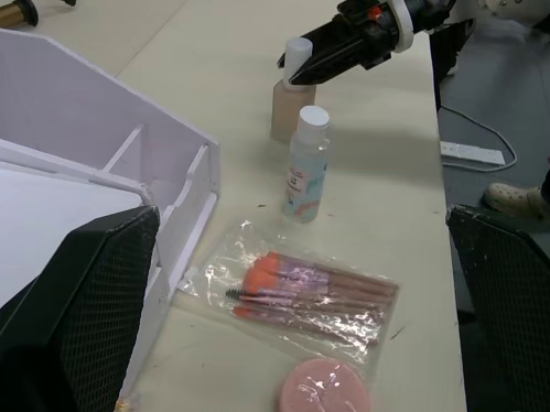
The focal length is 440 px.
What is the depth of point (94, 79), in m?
0.32
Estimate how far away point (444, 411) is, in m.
0.26
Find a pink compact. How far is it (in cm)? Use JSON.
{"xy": [324, 399], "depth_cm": 25.7}
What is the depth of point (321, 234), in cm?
35.9
